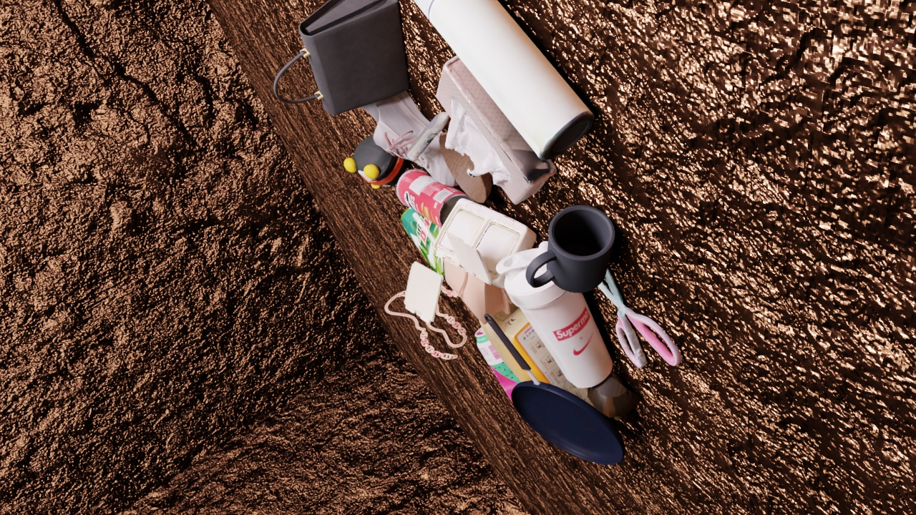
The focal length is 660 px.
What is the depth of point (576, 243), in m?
0.71
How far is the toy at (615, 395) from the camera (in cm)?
95.9
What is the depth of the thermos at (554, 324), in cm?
90.5
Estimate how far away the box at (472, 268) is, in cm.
92.9
